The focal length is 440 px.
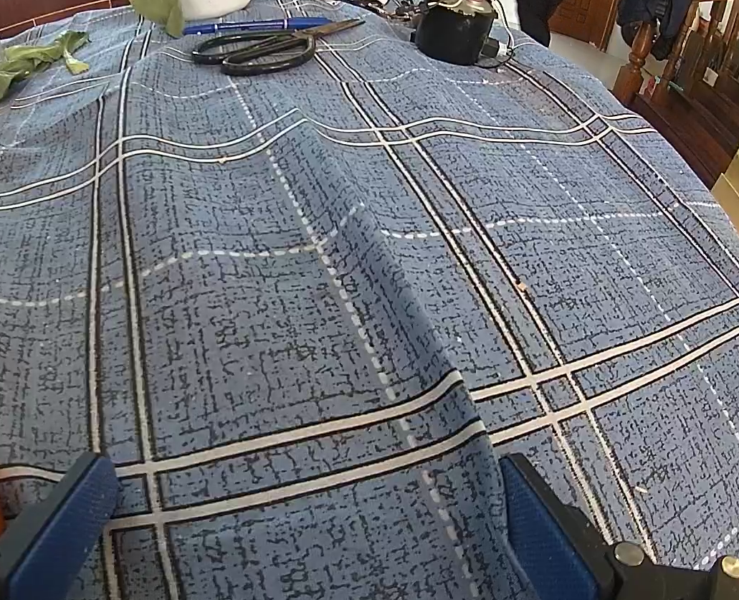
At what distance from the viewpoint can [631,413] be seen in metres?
0.132

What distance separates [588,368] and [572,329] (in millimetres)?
17

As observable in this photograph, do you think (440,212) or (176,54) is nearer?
(440,212)

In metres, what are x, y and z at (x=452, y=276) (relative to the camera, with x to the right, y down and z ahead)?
(0.031, -0.009, 0.162)

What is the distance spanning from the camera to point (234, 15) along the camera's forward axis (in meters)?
0.360

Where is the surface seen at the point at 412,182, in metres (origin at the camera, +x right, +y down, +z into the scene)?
(0.021, -0.054, 0.198)

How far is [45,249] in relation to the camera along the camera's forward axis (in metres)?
0.145

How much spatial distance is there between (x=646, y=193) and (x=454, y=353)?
0.624 ft

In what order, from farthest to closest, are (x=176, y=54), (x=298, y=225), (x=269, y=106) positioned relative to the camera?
(x=176, y=54)
(x=269, y=106)
(x=298, y=225)

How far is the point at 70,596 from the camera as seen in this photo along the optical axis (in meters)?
0.072

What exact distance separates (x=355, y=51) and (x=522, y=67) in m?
0.137

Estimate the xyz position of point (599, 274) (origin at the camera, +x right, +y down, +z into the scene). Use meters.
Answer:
(0.102, -0.013, 0.176)

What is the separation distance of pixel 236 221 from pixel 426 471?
0.114 metres

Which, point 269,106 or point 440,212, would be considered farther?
point 269,106

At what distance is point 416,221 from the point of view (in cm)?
17.9

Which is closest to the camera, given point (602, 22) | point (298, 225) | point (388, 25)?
point (298, 225)

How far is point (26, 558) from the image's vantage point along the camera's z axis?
50 millimetres

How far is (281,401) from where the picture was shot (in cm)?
11.9

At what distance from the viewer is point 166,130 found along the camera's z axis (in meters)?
0.200

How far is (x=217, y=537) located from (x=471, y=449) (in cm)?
7.0

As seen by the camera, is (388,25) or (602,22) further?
(602,22)

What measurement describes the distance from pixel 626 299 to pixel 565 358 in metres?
0.054

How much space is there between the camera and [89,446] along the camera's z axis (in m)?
0.101
